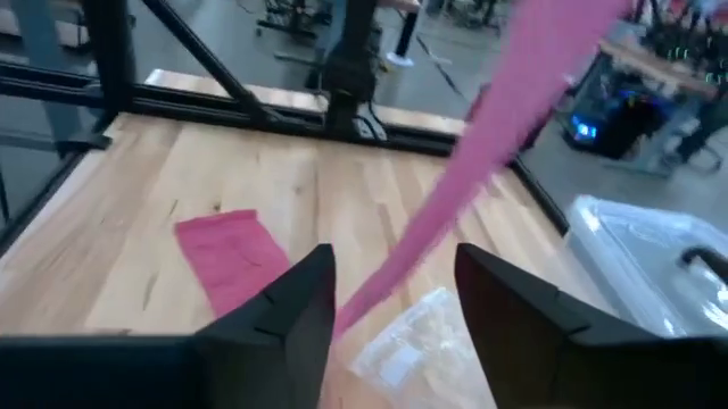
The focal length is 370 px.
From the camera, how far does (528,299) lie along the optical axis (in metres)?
0.071

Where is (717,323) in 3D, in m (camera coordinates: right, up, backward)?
(0.287, -0.098, -0.296)

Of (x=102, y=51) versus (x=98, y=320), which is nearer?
(x=98, y=320)

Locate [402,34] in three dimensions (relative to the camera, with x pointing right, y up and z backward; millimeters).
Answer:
(383, 1617, -3543)

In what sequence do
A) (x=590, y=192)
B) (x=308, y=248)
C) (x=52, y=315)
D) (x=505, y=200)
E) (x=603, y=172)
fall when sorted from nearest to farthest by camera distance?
1. (x=52, y=315)
2. (x=308, y=248)
3. (x=505, y=200)
4. (x=590, y=192)
5. (x=603, y=172)

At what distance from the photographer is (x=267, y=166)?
57.0 cm

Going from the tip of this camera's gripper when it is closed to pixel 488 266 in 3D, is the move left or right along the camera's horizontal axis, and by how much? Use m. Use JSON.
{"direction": "right", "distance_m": 0.019}

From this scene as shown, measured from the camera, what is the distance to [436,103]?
9.687ft

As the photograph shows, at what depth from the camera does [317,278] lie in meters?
0.081

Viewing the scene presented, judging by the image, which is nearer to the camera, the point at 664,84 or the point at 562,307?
the point at 562,307

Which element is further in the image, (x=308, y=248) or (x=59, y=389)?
(x=308, y=248)

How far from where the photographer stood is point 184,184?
49.4cm

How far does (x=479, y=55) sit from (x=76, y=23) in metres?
4.155

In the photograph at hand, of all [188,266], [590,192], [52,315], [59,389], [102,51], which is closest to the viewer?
[59,389]

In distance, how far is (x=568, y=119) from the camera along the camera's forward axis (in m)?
3.216

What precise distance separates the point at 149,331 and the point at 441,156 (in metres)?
0.565

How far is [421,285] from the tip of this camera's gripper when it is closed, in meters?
0.360

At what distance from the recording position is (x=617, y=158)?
298.5 centimetres

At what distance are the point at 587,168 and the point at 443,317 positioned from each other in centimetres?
285.0

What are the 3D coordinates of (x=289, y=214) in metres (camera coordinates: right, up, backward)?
(-0.098, -0.016, -0.497)

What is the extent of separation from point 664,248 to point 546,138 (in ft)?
9.856

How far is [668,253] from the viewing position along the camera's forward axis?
1.170 ft

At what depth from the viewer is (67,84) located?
1.971ft

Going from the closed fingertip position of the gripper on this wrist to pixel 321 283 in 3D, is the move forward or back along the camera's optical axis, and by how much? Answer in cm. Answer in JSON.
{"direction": "back", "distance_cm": 2.7}

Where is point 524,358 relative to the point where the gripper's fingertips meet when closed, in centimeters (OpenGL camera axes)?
(2.0, -1.1, 3.9)

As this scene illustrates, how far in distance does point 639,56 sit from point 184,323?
3.400 m
